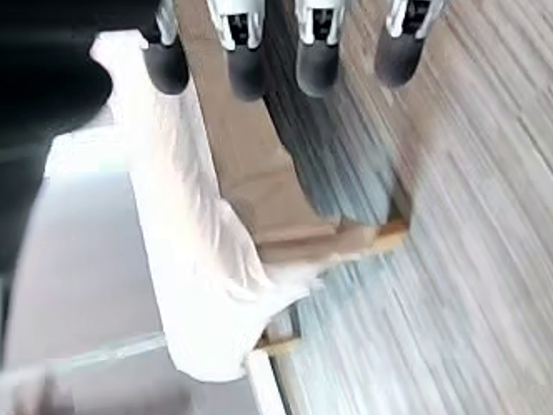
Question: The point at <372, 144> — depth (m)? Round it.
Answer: Looks like 1.17 metres.

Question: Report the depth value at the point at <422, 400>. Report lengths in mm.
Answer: Close to 1249 millimetres.

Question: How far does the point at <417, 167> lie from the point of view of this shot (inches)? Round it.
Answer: Around 42 inches.

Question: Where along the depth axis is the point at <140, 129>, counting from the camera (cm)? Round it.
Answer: Close to 117 centimetres.

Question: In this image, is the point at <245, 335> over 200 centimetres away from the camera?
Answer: No.

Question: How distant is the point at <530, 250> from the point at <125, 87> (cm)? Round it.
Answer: Roughly 94 centimetres.

